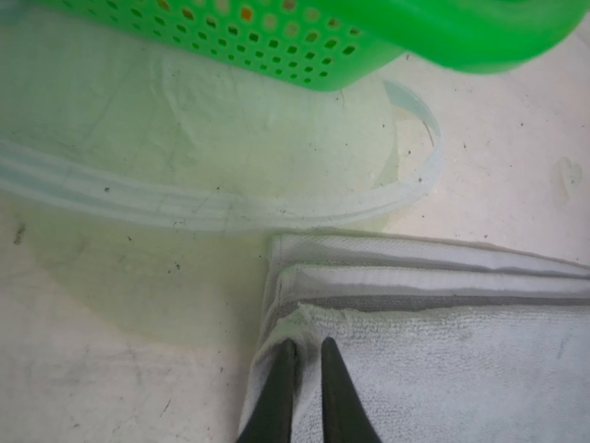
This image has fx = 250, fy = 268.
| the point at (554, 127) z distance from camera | 211 mm |
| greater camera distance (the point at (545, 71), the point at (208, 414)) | the point at (545, 71) |
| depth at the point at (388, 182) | 157 mm |
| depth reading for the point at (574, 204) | 217 mm |
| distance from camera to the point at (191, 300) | 124 mm |
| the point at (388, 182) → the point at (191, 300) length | 129 mm |
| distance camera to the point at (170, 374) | 121 mm |
